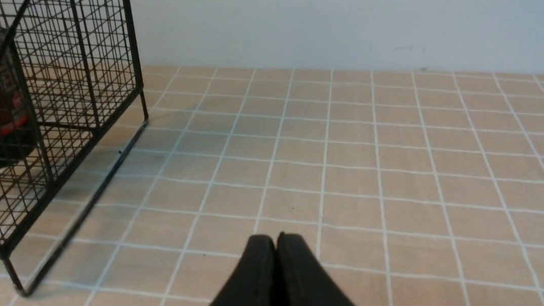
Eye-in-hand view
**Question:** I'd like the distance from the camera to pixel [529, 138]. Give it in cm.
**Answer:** Looks like 49.7 cm.

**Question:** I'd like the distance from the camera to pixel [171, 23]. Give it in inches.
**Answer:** Estimated at 23.2 in.

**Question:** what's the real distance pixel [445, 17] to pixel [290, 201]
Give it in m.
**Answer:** About 0.337 m apart.

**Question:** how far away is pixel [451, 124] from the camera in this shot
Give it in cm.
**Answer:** 51.6 cm.

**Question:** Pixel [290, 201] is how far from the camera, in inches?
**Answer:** The depth is 16.0 in.

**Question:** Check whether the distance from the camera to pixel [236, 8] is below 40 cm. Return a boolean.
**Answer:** False

